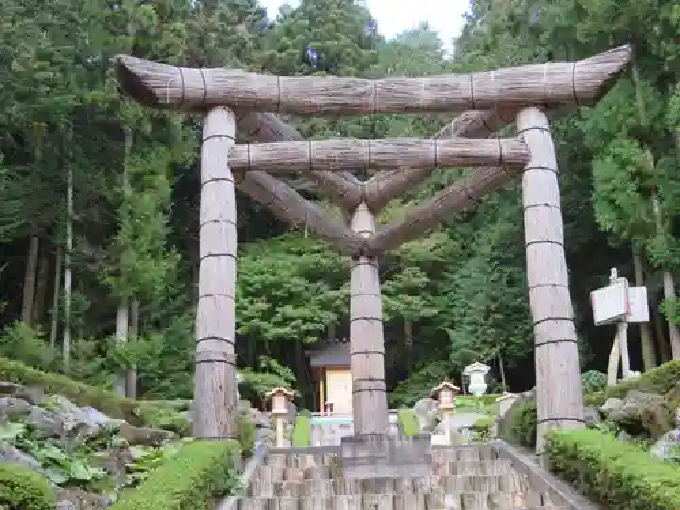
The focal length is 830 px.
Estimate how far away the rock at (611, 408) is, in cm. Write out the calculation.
Edge pixels: (603, 414), (620, 398)
True size ≈ 26.2 cm
Size in the image = √((620 − 603)² + (414 − 398)²) = 23 px
Distance = focal length × true size ÷ size in the image = 830 × 26.2 ÷ 23 = 945.5 cm
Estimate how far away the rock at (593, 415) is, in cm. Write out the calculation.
Edge pixels: (591, 405), (591, 425)
True size ≈ 21.8 cm
Size in the image = 425 − 405 = 20 px
Distance = focal length × true size ÷ size in the image = 830 × 21.8 ÷ 20 = 904.7 cm
